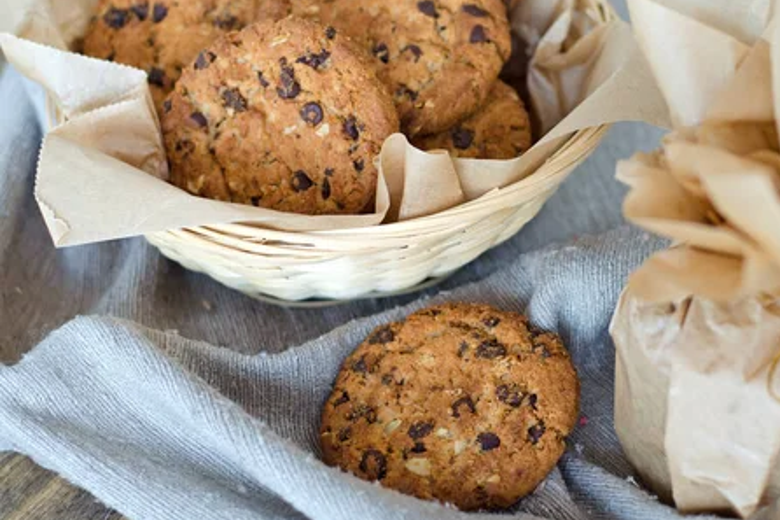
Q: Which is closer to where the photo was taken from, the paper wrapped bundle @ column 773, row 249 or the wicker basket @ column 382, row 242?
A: paper wrapped bundle
